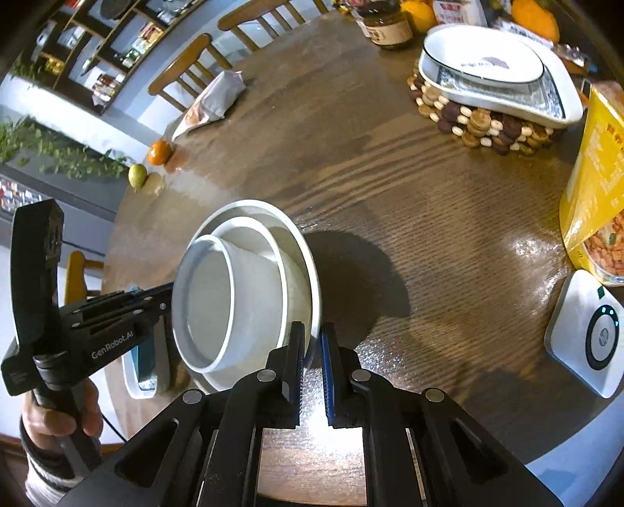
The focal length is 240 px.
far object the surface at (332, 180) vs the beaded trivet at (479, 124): The surface at (332, 180).
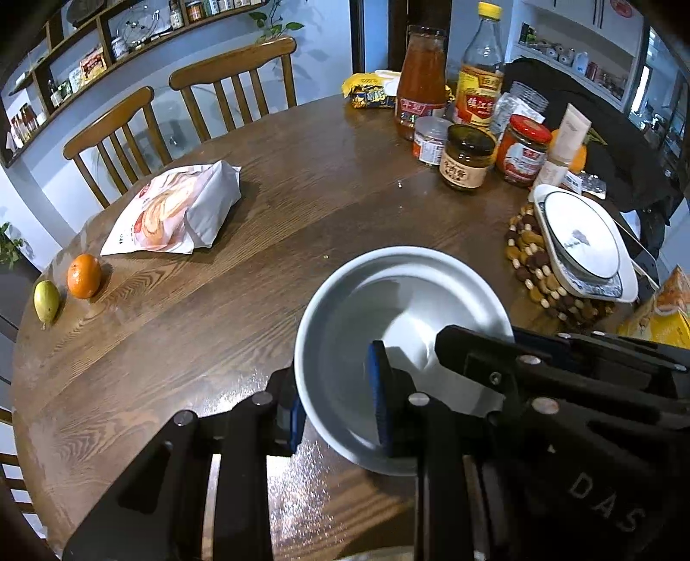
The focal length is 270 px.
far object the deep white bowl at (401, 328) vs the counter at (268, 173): The counter.
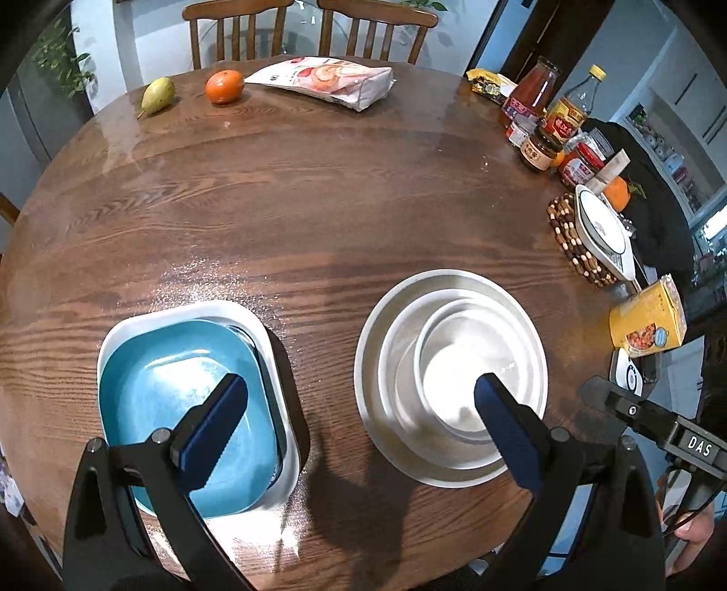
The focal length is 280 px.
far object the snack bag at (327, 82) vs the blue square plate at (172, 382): The snack bag.
